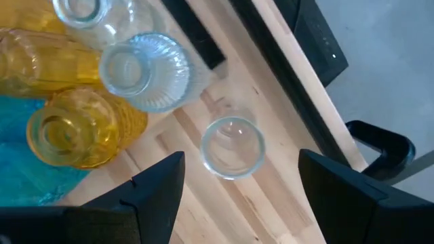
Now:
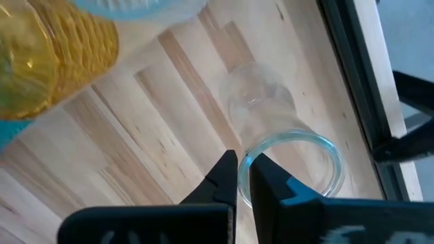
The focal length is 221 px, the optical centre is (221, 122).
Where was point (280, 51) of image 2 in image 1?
[259, 114]
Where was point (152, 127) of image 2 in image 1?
hidden
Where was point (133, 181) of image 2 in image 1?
hidden
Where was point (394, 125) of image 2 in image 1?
[355, 162]
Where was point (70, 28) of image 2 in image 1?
[126, 114]
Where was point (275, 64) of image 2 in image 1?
[256, 123]
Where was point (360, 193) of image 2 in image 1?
hidden
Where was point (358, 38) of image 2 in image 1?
[310, 102]
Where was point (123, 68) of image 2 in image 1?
[147, 133]
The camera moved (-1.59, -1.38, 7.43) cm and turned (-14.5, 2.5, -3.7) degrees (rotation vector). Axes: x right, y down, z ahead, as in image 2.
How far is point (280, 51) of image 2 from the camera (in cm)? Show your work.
Match in image 1: (259, 114)
Lens distortion: small
Corrected for the turn = (259, 114) rotated by (14.5, -2.5, 3.7) degrees = (253, 59)
Parallax in x = 253 - 280 = -27 px
Pixels from centre = 253 - 221 = 32 px
Depth = (focal length · move right - pixels from centre · move ahead) / parallax = (221 · (-1.59) - 32 · 7.43) / (-27) = (-351.39 - 237.76) / (-27) = -589.15 / (-27) = 21.8 cm
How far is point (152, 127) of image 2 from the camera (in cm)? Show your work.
Match in image 1: hidden, so can't triangulate
Estimated depth ≈ 24.9 cm
